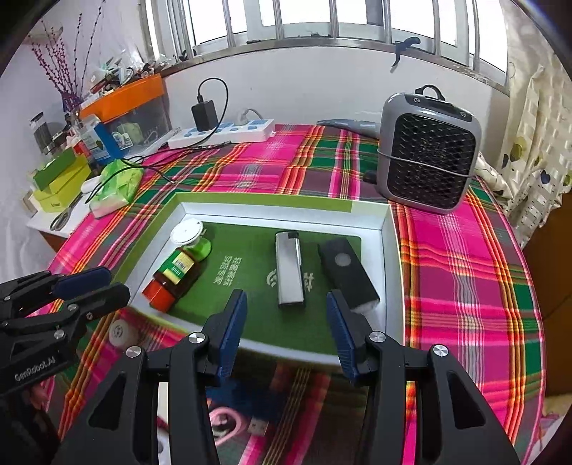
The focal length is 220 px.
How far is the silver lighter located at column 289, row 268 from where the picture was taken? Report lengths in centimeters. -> 18.2 cm.
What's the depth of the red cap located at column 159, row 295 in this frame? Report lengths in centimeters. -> 15.5 cm.
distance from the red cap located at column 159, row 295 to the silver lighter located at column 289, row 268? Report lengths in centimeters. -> 11.2 cm.
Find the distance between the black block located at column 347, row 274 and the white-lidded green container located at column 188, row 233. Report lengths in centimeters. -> 14.4 cm.
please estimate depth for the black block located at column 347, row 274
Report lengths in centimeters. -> 15.8 cm.
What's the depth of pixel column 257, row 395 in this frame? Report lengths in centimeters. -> 11.3 cm.
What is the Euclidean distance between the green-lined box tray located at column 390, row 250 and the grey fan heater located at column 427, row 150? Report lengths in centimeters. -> 11.3 cm.
